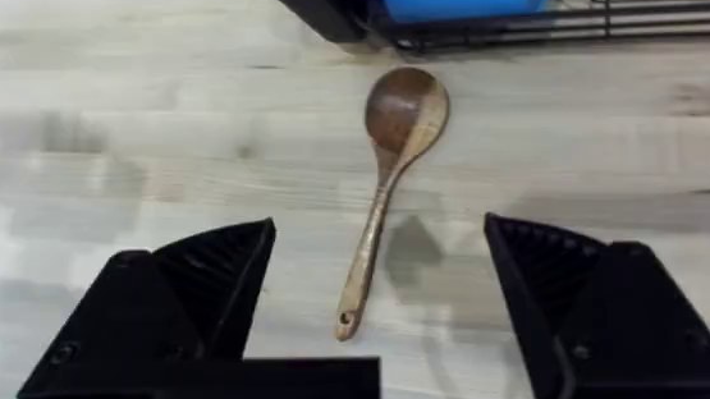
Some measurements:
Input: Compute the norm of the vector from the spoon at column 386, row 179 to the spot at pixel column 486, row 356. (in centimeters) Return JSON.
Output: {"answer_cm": 16.7}
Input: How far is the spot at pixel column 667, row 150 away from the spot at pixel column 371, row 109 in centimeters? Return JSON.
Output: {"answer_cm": 23.7}
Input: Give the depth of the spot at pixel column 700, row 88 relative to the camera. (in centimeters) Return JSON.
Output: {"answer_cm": 34.8}
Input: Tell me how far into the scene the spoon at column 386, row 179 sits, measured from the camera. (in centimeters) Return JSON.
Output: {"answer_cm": 40.7}
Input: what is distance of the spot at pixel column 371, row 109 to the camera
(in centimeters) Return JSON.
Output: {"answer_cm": 40.6}
